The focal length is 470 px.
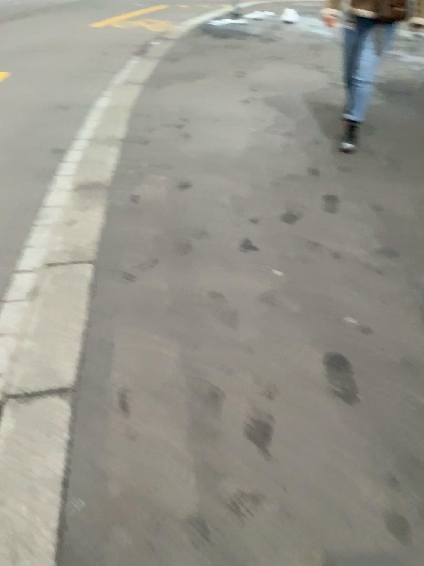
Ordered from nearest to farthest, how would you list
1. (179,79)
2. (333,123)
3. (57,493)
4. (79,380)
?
(57,493)
(79,380)
(333,123)
(179,79)

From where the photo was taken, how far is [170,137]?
364 cm

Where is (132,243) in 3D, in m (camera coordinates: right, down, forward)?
(-0.41, -0.18, 2.43)

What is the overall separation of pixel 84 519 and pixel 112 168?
2.40 m

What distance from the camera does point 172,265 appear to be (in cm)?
227

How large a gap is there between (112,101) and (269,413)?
146 inches

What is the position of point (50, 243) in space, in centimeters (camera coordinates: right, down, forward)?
(-86, -18, 249)

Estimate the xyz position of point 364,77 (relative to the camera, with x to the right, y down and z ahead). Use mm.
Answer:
(1048, -1363, 3186)

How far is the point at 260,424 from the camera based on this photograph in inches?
61.3

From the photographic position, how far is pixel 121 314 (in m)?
2.00

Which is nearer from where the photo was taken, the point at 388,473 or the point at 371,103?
the point at 388,473

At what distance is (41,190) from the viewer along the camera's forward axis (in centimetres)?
299

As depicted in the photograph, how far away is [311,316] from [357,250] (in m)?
0.59

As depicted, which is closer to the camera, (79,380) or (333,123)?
(79,380)

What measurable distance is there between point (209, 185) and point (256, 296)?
1.12m

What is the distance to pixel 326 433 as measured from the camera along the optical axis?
5.01ft

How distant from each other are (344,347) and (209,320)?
55 centimetres

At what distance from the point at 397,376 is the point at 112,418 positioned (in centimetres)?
104

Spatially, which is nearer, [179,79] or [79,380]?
[79,380]

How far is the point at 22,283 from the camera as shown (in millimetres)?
2234

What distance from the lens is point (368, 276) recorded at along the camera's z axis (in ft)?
7.21

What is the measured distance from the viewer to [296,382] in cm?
170

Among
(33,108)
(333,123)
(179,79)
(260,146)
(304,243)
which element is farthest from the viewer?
(179,79)
